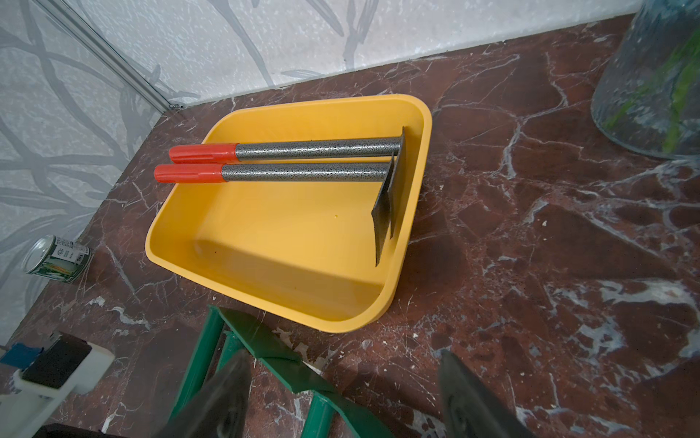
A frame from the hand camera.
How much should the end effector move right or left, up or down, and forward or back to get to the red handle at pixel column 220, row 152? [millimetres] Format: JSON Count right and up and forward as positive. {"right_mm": -173, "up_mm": 14, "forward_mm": 283}
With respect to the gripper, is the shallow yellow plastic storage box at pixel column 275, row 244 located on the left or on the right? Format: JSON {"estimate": "left"}
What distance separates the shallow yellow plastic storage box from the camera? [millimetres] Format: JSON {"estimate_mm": 343}
